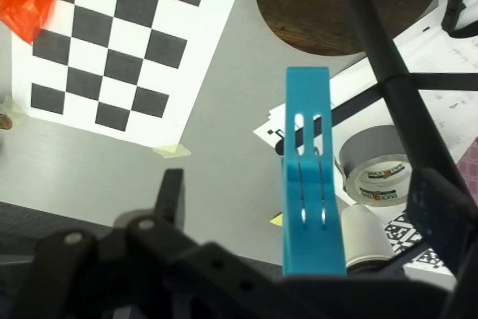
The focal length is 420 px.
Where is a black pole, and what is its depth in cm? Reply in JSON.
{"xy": [417, 123], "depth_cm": 21.5}
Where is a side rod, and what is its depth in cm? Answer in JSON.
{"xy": [356, 105], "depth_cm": 25.3}
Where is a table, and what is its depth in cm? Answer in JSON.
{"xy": [241, 123], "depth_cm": 52.5}
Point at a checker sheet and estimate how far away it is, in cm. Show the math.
Pixel: (127, 38)
Opposite edges: (54, 6), (208, 66)
Size in the image = sqrt((208 - 54)^2 + (66 - 6)^2) = 165 px
Actual size: about 17.4 cm
Distance = focal length * actual size / size in the image = 420 * 17.4 / 165 = 44.3 cm
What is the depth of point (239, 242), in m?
0.717
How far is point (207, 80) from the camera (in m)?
0.483
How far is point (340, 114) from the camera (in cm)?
25.2
